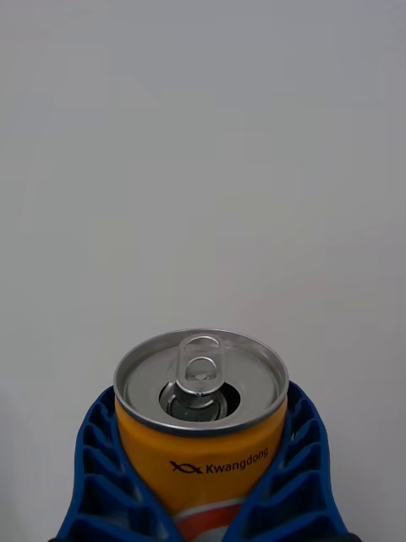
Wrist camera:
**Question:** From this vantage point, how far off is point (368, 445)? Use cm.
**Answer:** 19.1 cm

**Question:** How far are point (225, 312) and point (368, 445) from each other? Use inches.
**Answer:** 4.5 in

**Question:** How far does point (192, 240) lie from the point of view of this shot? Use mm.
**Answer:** 231 mm

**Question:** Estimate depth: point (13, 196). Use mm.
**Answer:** 352 mm

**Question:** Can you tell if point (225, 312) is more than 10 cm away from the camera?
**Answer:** yes

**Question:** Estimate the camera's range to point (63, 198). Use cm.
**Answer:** 30.3 cm

